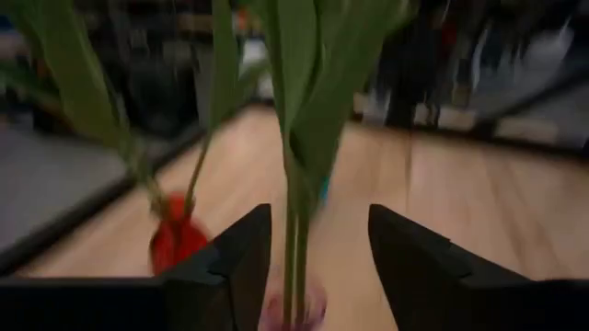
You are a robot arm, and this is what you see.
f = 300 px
**Where is the red vase at (179,239) vertically relative to where my hand is pointing, in the wrist camera image?**
down by 93 millimeters

**how far left or right do the fingers have to go to be in line with the red vase at (179,239)**
left by 114 millimeters

**In order to align with the green stem at (189,196), should the arm translate left or right?**
left

